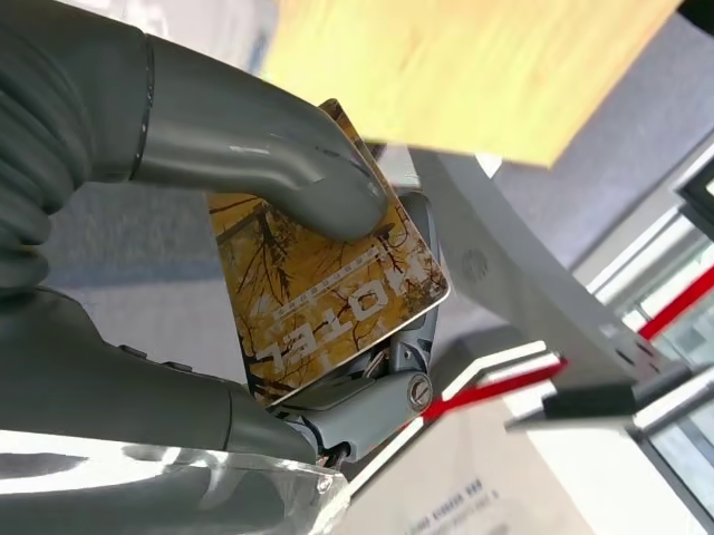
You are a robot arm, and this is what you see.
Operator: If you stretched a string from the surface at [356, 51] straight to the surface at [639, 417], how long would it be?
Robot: 87.5 cm.
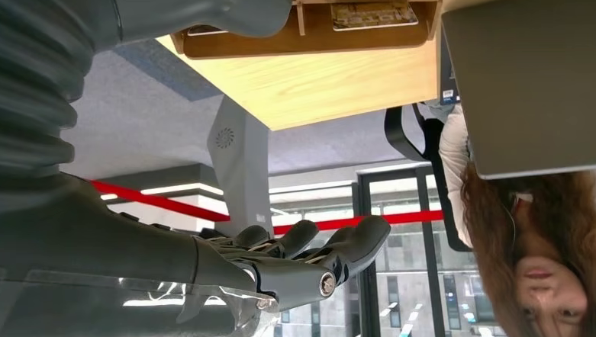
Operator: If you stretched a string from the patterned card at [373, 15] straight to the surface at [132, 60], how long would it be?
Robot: 189.2 cm.
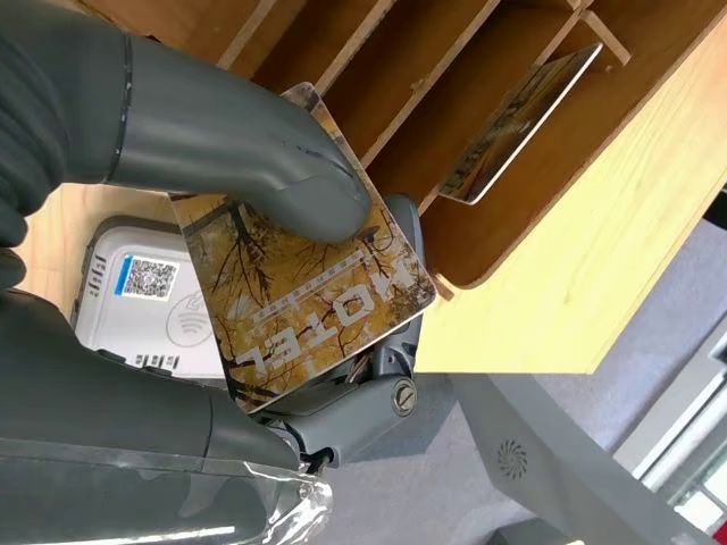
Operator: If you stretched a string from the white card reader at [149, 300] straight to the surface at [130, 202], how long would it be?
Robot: 4.9 cm.
